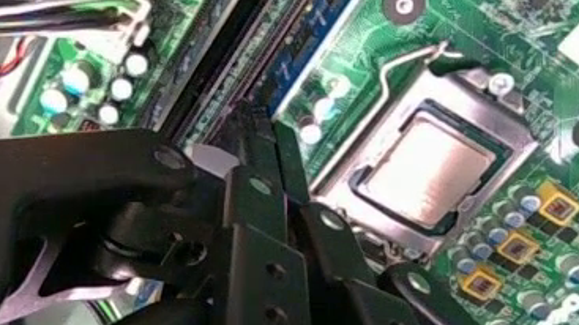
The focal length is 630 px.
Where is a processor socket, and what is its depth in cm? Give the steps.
Location: (423, 164)
Endpoints: (364, 228), (485, 95)
Span in the image = sqrt((485 - 364)^2 + (228 - 95)^2) = 180 px
True span ≈ 5.6 cm
Distance from the camera = focal length * true span / span in the image = 630 * 5.6 / 180 = 19.6 cm
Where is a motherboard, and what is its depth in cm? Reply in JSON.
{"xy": [483, 51], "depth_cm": 18.1}
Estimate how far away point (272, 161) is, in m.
0.143
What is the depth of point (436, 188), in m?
0.198
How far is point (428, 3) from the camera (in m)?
0.175
